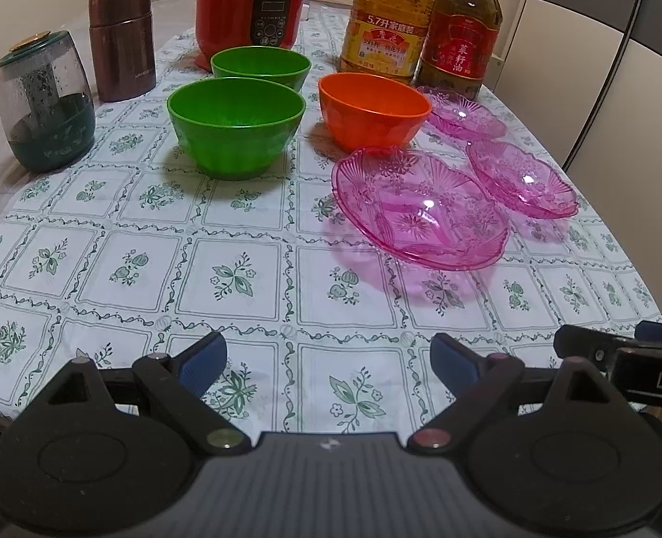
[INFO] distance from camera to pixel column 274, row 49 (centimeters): 49
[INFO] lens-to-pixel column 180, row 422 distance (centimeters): 6
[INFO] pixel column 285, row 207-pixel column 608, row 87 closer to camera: pixel column 285, row 207
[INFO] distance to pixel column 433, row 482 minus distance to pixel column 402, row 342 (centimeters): -20
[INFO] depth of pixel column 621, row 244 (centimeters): 108
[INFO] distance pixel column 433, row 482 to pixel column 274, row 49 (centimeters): 60
